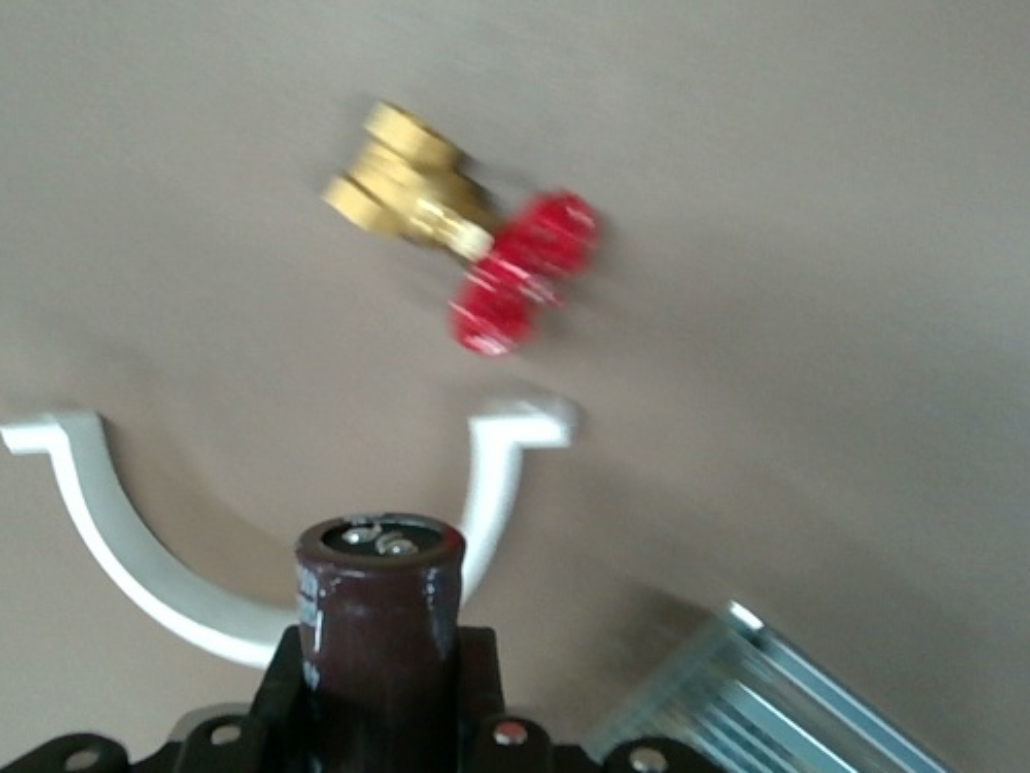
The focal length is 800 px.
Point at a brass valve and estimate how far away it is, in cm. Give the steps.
Location: (404, 188)
Edges: (398, 235), (452, 143)
Size in pixels = √((452 - 398)² + (235 - 143)²) = 107 px
Physical size ≈ 3.1 cm
Distance = focal length × physical size / size in pixels = 800 × 3.1 / 107 = 23.2 cm
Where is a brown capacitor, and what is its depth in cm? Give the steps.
Location: (378, 576)
Edges: (312, 698), (452, 698)
Size in pixels = 452 - 312 = 140 px
Physical size ≈ 2.4 cm
Distance = focal length × physical size / size in pixels = 800 × 2.4 / 140 = 13.7 cm
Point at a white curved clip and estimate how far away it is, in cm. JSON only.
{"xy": [227, 625], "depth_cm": 29.1}
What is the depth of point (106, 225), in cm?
27.8
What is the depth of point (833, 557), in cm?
25.4
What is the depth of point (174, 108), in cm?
26.1
